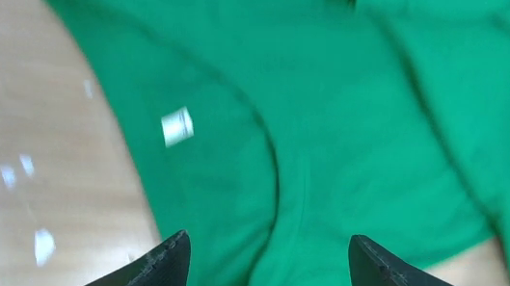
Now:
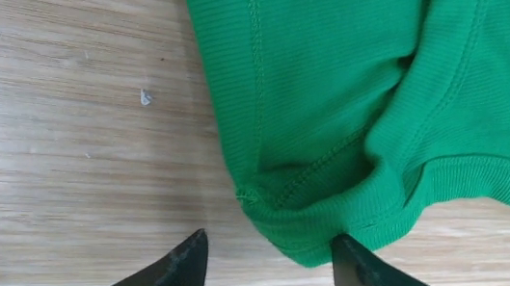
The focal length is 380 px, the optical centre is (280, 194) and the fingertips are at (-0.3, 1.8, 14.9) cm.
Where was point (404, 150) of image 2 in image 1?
[276, 277]
